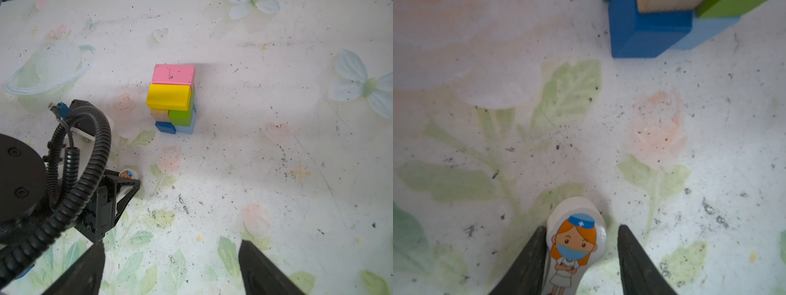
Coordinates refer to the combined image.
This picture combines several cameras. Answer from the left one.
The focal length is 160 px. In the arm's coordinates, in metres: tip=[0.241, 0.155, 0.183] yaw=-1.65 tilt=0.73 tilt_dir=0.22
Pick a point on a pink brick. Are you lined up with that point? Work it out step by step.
Pink brick: at (173, 74)
Where the gripper would land, going straight down: (198, 216)
Error right in the picture ≈ -0.021 m
Error up in the picture ≈ 0.188 m
Picture right, in the arm's axes = (cos(yaw), sin(yaw)) = (cos(-1.65), sin(-1.65)) = (-0.079, -0.997)
Picture up, in the arm's axes = (-sin(yaw), cos(yaw)) = (0.997, -0.079)
Move = error right · picture right + error up · picture up = -0.021 · (-0.079, -0.997) + 0.188 · (0.997, -0.079) = (0.189, 0.006) m
Target = tip + move = (0.241, 0.155) + (0.189, 0.006) = (0.430, 0.161) m
Distance to move = √(0.189² + 0.006²) = 0.189 m
Lined up (within 0.02 m)? 0.189 ≥ 0.02, so no
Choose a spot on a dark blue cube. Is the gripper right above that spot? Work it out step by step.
Dark blue cube: at (165, 127)
Where the gripper would land, going straight down: (198, 216)
Error right in the picture ≈ -0.048 m
Error up in the picture ≈ 0.134 m
Picture right, in the arm's axes = (cos(yaw), sin(yaw)) = (cos(-1.65), sin(-1.65)) = (-0.079, -0.997)
Picture up, in the arm's axes = (-sin(yaw), cos(yaw)) = (0.997, -0.079)
Move = error right · picture right + error up · picture up = -0.048 · (-0.079, -0.997) + 0.134 · (0.997, -0.079) = (0.137, 0.037) m
Target = tip + move = (0.241, 0.155) + (0.137, 0.037) = (0.378, 0.192) m
Distance to move = √(0.137² + 0.037²) = 0.142 m
Lined up (within 0.02 m)? 0.142 ≥ 0.02, so no
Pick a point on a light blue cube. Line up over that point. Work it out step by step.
Light blue cube: at (186, 129)
Where the gripper would land, going straight down: (198, 216)
Error right in the picture ≈ -0.014 m
Error up in the picture ≈ 0.130 m
Picture right, in the arm's axes = (cos(yaw), sin(yaw)) = (cos(-1.65), sin(-1.65)) = (-0.079, -0.997)
Picture up, in the arm's axes = (-sin(yaw), cos(yaw)) = (0.997, -0.079)
Move = error right · picture right + error up · picture up = -0.014 · (-0.079, -0.997) + 0.130 · (0.997, -0.079) = (0.131, 0.004) m
Target = tip + move = (0.241, 0.155) + (0.131, 0.004) = (0.372, 0.159) m
Distance to move = √(0.131² + 0.004²) = 0.131 m
Already lined up (within 0.02 m)? 0.131 ≥ 0.02, so no
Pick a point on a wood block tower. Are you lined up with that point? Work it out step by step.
Wood block tower: at (172, 98)
Where the gripper would land, going straight down: (198, 216)
Error right in the picture ≈ -0.023 m
Error up in the picture ≈ 0.153 m
Picture right, in the arm's axes = (cos(yaw), sin(yaw)) = (cos(-1.65), sin(-1.65)) = (-0.079, -0.997)
Picture up, in the arm's axes = (-sin(yaw), cos(yaw)) = (0.997, -0.079)
Move = error right · picture right + error up · picture up = -0.023 · (-0.079, -0.997) + 0.153 · (0.997, -0.079) = (0.154, 0.011) m
Target = tip + move = (0.241, 0.155) + (0.154, 0.011) = (0.395, 0.166) m
Distance to move = √(0.154² + 0.011²) = 0.154 m
Lined up (within 0.02 m)? 0.154 ≥ 0.02, so no
